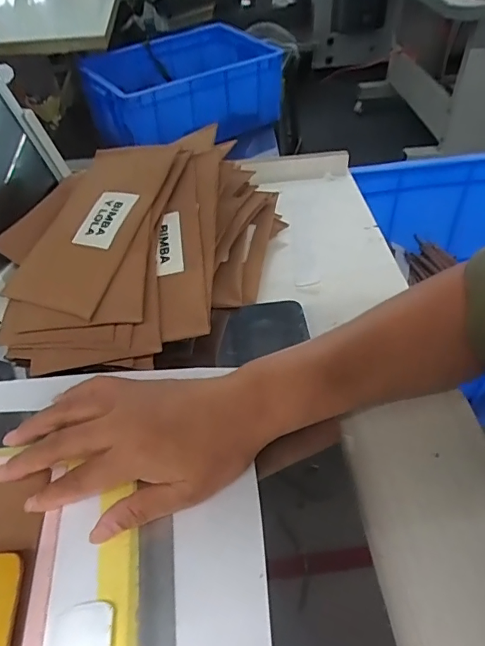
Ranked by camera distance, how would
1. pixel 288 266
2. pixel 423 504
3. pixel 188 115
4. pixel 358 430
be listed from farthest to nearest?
pixel 188 115 → pixel 288 266 → pixel 358 430 → pixel 423 504

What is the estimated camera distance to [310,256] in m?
0.530

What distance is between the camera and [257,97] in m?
1.514

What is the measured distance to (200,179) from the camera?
1.453 feet

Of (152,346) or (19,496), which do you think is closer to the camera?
(19,496)

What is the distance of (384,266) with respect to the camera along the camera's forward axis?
0.514 m

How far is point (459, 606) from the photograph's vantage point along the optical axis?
0.907ft

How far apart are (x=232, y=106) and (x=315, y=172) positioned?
94.5 centimetres

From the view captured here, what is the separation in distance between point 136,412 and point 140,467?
0.117 ft

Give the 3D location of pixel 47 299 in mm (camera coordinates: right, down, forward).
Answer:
(-160, -19, 400)

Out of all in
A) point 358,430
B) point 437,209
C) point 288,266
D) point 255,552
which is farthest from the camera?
point 437,209

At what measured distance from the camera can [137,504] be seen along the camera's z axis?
0.955 feet

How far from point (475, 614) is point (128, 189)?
1.331ft

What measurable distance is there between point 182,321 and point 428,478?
0.216m

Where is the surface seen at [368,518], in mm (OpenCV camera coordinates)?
(86, 132, 322)

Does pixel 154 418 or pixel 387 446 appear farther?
pixel 387 446

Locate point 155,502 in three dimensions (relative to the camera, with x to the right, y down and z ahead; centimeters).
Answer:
(-5.3, 11.0, 29.2)

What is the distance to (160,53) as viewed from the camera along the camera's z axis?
61.79 inches

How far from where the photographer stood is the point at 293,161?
635 mm

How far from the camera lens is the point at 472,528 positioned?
0.312 metres

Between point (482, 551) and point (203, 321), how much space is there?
248 millimetres

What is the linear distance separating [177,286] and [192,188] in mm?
98

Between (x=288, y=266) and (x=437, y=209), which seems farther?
(x=437, y=209)
